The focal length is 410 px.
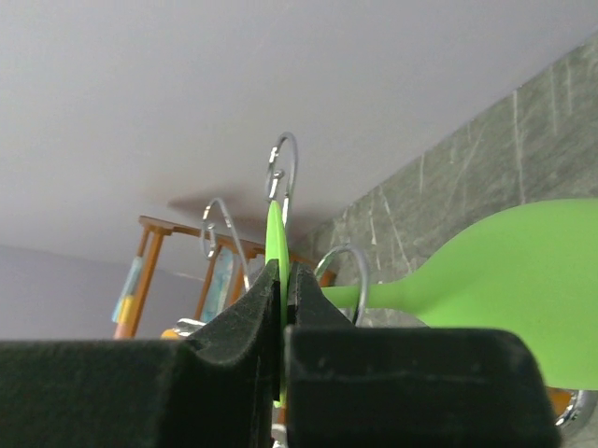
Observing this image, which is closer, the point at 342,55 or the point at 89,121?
the point at 342,55

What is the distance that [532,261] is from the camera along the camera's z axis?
0.498 feet

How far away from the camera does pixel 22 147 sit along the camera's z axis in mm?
575

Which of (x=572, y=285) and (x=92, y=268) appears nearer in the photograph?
(x=572, y=285)

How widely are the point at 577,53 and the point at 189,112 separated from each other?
466 mm

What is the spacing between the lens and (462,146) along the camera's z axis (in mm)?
547

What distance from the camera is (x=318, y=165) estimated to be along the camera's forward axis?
2.079 ft

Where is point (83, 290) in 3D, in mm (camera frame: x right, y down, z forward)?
(-455, 141, 861)

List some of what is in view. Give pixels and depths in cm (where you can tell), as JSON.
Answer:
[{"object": "green wine glass", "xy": [558, 290]}, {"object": "rack", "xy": [294, 157], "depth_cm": 58.9}]

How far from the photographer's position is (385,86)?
49.8cm

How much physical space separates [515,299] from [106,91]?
19.76 inches

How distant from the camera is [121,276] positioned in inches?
36.12

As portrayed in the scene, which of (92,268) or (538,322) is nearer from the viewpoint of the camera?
(538,322)

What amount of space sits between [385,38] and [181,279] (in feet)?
2.52

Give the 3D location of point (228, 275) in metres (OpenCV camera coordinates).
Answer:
(-0.122, 0.090, 0.706)

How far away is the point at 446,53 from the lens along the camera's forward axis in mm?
457

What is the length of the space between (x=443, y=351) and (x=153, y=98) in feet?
1.75

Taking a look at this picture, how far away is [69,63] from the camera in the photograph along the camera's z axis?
45.5 cm
